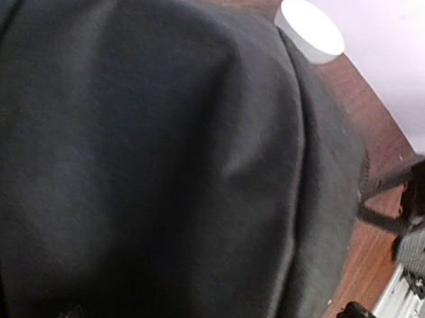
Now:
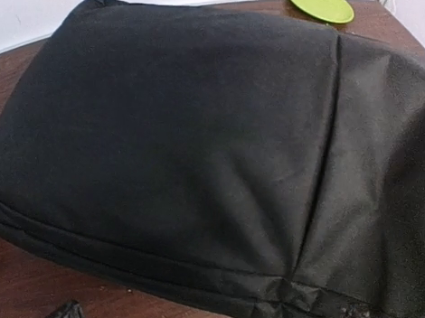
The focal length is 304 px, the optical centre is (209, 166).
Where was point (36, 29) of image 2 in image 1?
out of view
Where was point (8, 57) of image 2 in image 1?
out of view
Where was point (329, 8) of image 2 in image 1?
out of view
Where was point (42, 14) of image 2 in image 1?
out of view
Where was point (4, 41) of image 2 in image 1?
out of view
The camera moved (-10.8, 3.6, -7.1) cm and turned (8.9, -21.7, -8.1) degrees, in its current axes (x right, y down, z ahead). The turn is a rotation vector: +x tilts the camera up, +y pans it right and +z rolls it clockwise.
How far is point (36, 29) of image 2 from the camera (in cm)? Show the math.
Match in image 1: out of view, so can't triangulate
Estimated depth ≈ 44.8 cm
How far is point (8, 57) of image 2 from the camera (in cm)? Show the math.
Match in image 1: out of view, so can't triangulate
Estimated depth ≈ 41.6 cm
